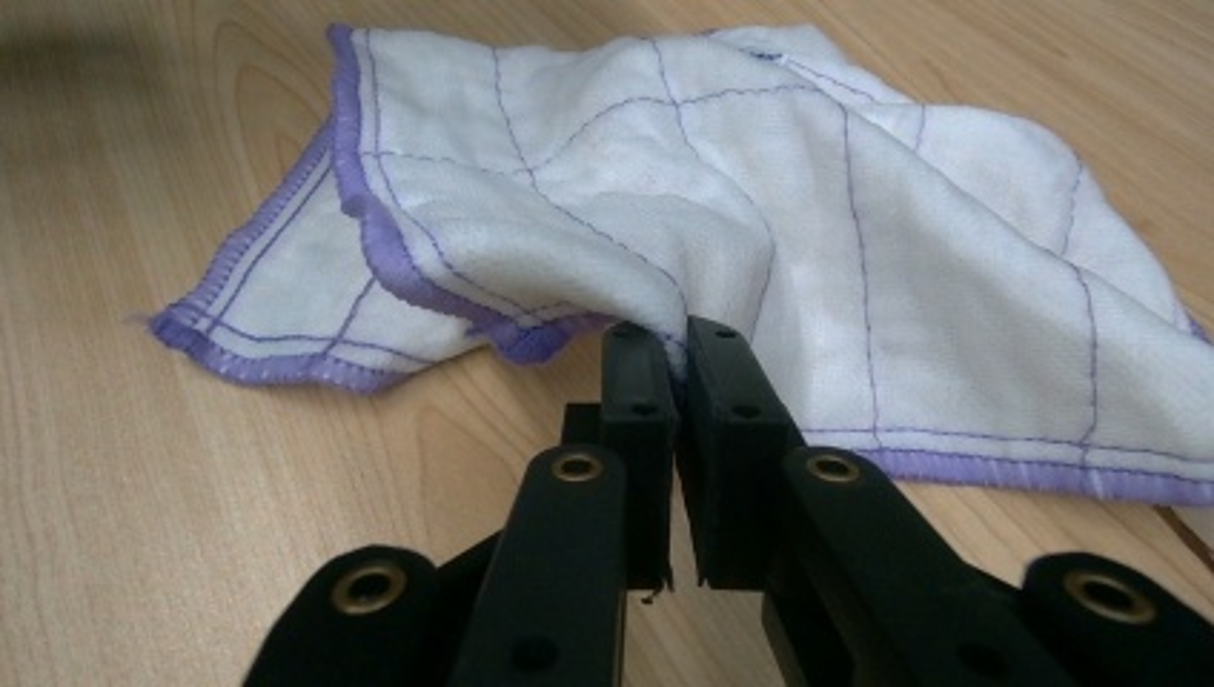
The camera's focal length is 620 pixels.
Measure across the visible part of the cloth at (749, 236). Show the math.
Actual size ≈ 23.9 cm
Edges: (293, 171), (1174, 298)
Size in the image = √((1174 − 293)² + (298 − 171)²) = 890 px
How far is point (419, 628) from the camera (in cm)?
5.3
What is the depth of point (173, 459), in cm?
13.7
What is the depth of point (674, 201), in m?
0.138
